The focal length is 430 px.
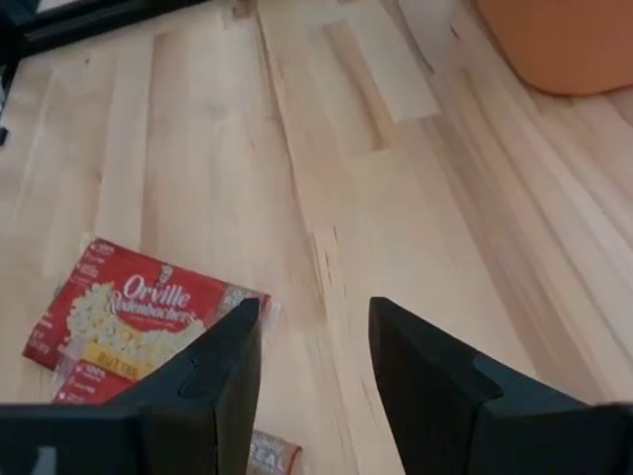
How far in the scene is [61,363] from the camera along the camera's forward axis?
0.280 meters

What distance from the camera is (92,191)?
38.7cm

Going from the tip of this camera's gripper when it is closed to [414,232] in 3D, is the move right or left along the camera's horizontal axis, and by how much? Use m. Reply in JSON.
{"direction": "right", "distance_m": 0.069}

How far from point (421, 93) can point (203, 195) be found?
21.6cm

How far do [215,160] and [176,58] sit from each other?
0.188m

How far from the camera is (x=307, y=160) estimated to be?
369 millimetres

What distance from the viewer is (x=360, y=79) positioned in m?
0.417

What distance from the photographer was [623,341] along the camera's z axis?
0.848 feet

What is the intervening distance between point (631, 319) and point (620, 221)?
7.1cm

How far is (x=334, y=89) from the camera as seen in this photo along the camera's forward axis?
0.415 meters

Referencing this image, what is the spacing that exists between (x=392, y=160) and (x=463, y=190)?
61 millimetres

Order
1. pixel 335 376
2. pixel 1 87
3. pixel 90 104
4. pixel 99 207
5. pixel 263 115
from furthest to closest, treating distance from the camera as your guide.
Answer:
pixel 1 87
pixel 90 104
pixel 263 115
pixel 99 207
pixel 335 376

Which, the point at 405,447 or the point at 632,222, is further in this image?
the point at 632,222

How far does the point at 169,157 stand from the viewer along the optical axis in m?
0.397

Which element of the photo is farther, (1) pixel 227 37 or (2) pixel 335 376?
(1) pixel 227 37

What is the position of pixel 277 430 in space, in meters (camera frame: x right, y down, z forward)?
(-0.024, 0.116, 0.253)

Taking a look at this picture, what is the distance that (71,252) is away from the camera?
35.0 cm

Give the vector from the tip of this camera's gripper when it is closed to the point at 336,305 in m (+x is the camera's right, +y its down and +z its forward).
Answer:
(0.013, 0.027, 0.183)

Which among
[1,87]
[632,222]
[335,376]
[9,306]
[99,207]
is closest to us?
[335,376]

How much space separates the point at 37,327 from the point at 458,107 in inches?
15.01

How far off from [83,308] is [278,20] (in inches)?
15.17

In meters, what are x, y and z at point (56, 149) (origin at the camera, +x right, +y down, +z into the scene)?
(-0.279, -0.094, 0.431)

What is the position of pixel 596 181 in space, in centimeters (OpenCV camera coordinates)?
(19.7, -4.0, 31.8)

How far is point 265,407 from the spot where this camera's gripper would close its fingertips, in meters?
0.177

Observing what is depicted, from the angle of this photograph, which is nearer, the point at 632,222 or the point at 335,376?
the point at 335,376

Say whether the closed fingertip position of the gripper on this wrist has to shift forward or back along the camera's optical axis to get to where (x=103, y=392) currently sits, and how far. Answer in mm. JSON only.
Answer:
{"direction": "forward", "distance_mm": 147}

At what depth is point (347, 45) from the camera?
451 millimetres
